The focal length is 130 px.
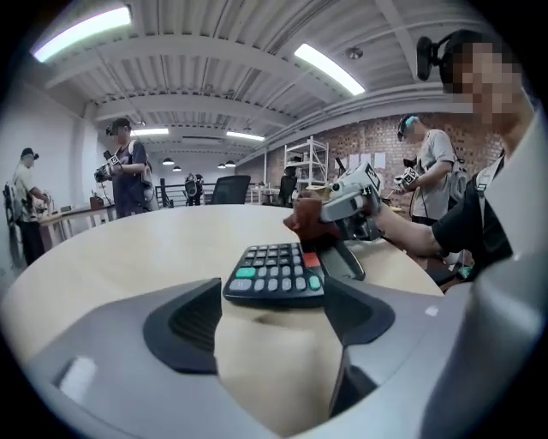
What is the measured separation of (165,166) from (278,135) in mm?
5114

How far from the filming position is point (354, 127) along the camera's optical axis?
88.10 inches

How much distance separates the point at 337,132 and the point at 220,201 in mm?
3106

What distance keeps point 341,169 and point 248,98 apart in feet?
9.452

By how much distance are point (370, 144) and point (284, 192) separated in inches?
81.47

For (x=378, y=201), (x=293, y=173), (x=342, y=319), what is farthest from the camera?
(x=293, y=173)

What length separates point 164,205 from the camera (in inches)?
177.07

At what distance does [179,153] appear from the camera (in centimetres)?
467.8

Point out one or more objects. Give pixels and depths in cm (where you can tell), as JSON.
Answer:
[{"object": "ribbed ceiling", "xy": [214, 51]}, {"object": "brick wall", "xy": [377, 141], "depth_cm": 192.2}, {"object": "bare pale tabletop", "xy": [128, 249]}, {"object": "black calculator", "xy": [278, 273]}, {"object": "open shelf rack", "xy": [307, 167]}]

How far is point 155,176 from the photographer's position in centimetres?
453.2

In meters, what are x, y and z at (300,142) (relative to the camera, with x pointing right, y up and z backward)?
(0.870, 2.313, -3.629)

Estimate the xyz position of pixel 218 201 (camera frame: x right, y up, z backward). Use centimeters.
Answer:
(-58.3, 17.8, -134.8)

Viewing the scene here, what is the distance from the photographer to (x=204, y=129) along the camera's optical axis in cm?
367.9

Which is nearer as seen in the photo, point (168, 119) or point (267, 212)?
point (267, 212)

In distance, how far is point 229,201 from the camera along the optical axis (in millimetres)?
1296

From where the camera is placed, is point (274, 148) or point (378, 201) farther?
point (274, 148)

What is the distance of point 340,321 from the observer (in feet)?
0.223

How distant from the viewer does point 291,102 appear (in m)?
2.629
